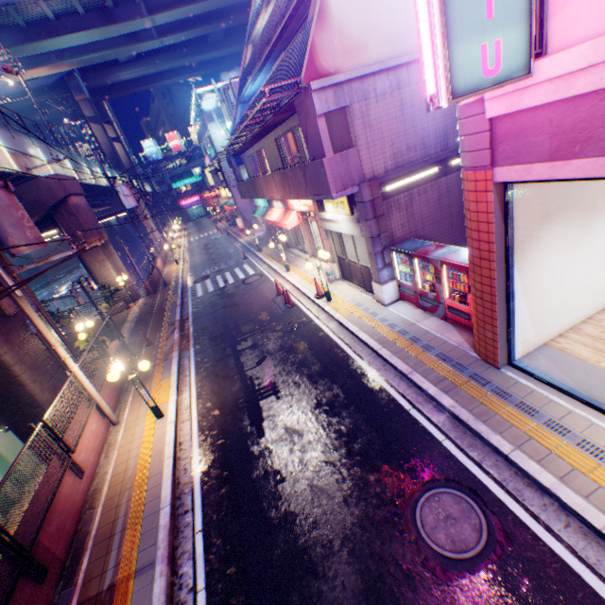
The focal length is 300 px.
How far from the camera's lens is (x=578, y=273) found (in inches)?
276

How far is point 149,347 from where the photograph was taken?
567 inches

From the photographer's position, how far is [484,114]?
4.93m

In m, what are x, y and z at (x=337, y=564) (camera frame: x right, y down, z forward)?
(0.57, 4.23, 4.88)

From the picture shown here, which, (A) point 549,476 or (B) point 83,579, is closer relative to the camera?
(A) point 549,476

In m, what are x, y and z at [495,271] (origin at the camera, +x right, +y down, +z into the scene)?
(3.87, -0.61, 6.05)

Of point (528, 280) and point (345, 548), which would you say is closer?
point (345, 548)

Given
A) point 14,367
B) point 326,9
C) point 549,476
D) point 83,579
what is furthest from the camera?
point 14,367

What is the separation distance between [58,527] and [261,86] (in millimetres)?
23109

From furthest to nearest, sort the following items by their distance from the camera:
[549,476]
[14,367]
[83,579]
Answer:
1. [14,367]
2. [83,579]
3. [549,476]

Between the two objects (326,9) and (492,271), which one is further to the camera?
(326,9)

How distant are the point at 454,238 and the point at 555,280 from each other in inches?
197

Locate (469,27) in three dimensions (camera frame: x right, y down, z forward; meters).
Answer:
(1.87, -3.09, 3.40)

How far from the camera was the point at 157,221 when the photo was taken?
3728 cm

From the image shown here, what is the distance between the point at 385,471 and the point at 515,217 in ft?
18.2

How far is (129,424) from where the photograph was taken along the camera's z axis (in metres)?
9.49

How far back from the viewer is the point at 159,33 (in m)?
36.5

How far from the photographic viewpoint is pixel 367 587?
453 cm

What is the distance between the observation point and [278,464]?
686cm

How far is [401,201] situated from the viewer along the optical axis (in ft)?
33.4

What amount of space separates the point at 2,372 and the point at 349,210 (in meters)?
12.0

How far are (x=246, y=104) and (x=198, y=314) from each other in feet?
55.6

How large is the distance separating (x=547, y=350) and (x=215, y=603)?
332 inches
